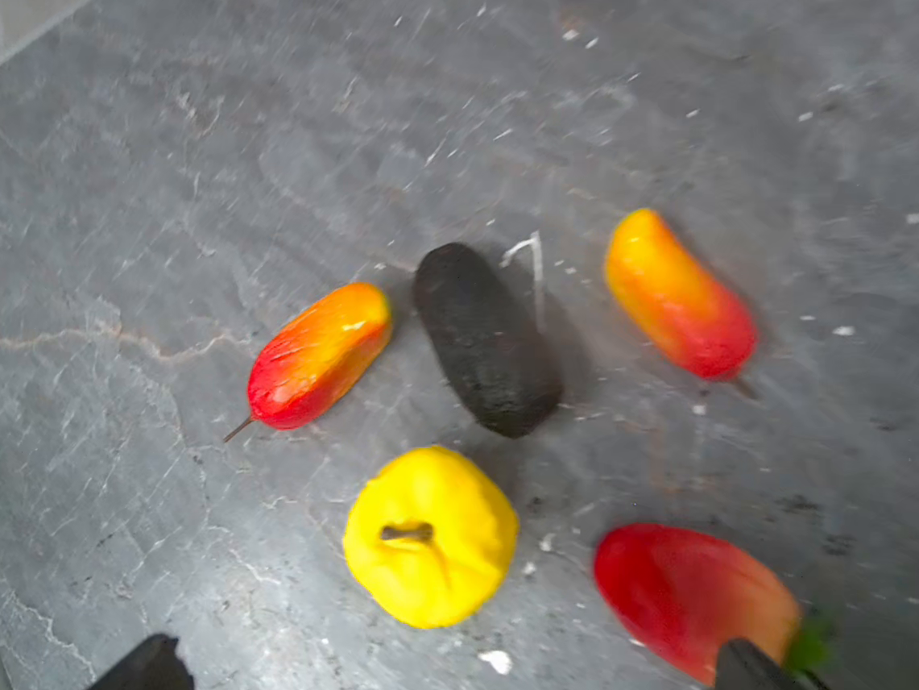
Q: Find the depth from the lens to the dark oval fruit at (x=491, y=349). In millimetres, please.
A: Roughly 228 millimeters.
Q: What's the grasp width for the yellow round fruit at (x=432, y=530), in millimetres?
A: Roughly 59 millimeters.
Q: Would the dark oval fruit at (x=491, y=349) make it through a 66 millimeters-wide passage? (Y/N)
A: Y.
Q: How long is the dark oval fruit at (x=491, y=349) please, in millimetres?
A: Roughly 89 millimeters.
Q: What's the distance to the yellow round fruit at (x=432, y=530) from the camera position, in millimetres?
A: Roughly 200 millimeters.
